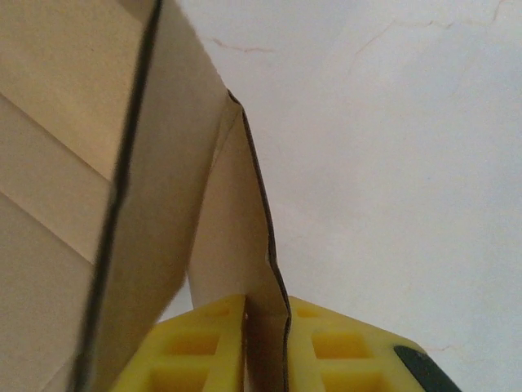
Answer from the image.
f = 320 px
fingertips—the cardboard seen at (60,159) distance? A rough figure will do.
About 7 in.
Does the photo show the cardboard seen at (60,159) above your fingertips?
Yes.
